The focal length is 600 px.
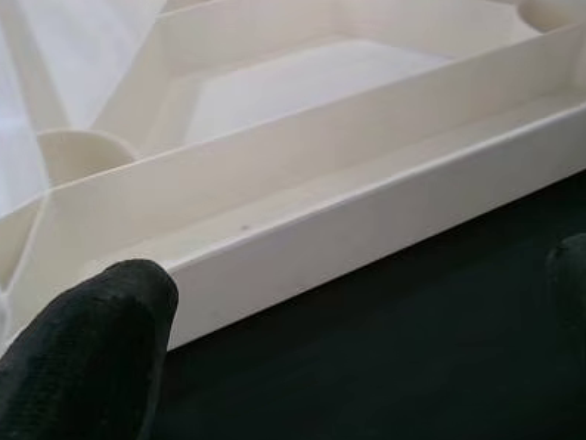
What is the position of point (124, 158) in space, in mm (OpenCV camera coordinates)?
(-48, -17, 175)

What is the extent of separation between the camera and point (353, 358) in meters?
0.16

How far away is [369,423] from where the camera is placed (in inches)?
5.96

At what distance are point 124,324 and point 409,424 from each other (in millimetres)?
96

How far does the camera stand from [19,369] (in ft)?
0.22

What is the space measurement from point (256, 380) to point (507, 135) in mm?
93

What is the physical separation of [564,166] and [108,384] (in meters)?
0.15

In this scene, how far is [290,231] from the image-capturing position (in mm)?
146

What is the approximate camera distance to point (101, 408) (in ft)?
0.23

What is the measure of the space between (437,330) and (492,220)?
0.04m

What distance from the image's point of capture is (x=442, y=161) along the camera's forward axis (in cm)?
15.6

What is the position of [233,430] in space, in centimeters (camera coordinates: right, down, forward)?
(-1.4, 5.2, 15.2)

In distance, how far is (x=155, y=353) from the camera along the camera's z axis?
0.291ft

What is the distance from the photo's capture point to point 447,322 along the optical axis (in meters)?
0.16

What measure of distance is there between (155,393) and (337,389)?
0.07 m

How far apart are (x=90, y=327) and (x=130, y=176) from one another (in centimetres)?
8.8

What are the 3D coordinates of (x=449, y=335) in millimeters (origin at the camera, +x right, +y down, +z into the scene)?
(42, 31, 162)

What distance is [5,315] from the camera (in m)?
0.12
